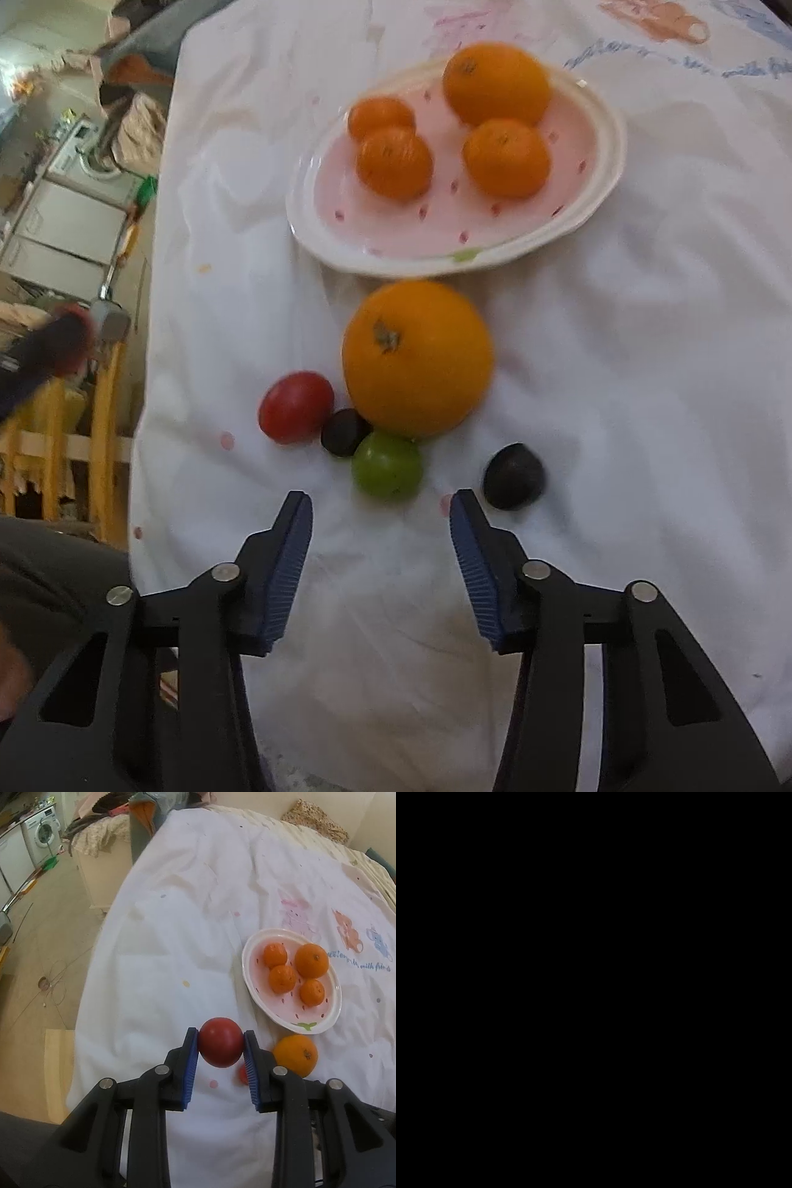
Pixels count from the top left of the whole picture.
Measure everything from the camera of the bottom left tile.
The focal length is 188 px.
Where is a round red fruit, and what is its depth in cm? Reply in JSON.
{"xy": [220, 1046], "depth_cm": 10.5}
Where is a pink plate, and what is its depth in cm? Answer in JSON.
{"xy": [325, 1024], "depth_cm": 25.6}
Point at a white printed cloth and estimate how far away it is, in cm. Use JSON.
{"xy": [188, 929], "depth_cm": 28.3}
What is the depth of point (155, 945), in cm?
25.0
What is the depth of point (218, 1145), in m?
0.159
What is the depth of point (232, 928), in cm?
30.9
